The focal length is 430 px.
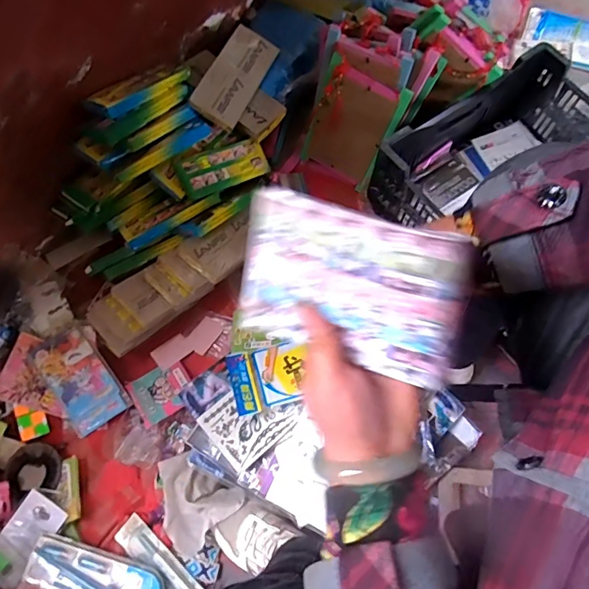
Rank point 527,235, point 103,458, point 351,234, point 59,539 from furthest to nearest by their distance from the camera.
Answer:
1. point 103,458
2. point 59,539
3. point 527,235
4. point 351,234

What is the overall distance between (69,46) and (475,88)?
698mm

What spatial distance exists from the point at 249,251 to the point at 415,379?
135 mm

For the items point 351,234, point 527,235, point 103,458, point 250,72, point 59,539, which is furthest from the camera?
point 250,72

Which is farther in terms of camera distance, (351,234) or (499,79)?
(499,79)

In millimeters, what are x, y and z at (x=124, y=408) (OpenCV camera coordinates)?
(-291, 196, 740)

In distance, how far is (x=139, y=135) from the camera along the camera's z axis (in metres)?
0.723

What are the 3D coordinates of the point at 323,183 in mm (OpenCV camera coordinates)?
(59, -227, 888)

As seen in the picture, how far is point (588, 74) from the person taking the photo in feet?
3.325

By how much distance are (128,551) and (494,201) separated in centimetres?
71.1

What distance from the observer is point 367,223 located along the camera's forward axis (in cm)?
24.4

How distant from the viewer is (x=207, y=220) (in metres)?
0.764

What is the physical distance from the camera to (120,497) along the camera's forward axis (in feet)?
2.338

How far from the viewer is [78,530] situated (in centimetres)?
68.2

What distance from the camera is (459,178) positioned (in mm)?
858

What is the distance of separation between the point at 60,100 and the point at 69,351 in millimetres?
408

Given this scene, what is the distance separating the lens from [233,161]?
32.12 inches

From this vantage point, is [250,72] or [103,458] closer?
[103,458]

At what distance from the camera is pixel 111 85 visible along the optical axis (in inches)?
28.83

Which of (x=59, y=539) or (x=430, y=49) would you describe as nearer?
(x=59, y=539)

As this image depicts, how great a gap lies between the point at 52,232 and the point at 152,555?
2.018 ft

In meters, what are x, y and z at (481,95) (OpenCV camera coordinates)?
(0.348, -0.370, 0.802)

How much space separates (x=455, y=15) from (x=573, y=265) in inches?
24.36
